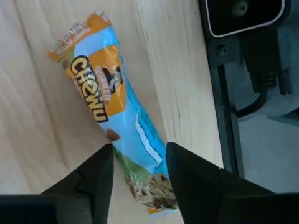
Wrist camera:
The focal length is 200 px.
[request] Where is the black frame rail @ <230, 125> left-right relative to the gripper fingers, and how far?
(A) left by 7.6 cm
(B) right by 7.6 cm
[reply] B
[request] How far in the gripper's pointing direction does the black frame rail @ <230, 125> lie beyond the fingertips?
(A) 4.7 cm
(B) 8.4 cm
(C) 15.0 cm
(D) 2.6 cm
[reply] A
